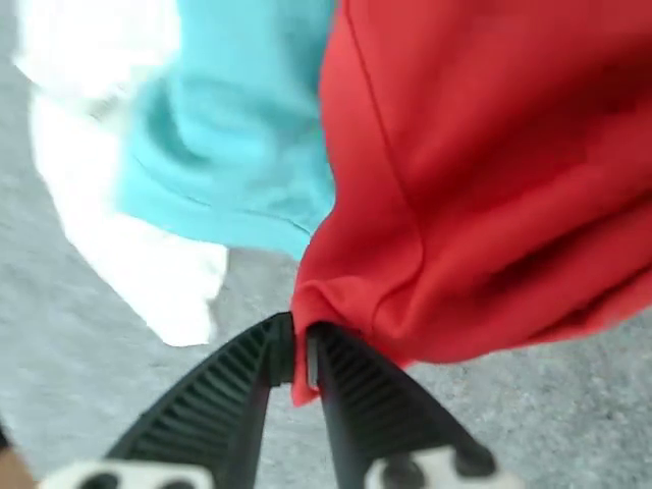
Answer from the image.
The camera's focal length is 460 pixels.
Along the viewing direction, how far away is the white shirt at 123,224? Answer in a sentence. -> The white shirt at 123,224 sits about 188 mm away.
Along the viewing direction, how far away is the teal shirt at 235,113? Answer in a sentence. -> The teal shirt at 235,113 sits about 138 mm away.
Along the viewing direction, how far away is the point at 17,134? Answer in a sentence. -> The point at 17,134 sits about 247 mm away.
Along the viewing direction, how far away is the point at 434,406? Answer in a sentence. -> The point at 434,406 sits about 90 mm away.
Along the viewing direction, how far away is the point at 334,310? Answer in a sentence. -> The point at 334,310 sits about 140 mm away.
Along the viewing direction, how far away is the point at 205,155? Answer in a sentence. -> The point at 205,155 sits about 149 mm away.
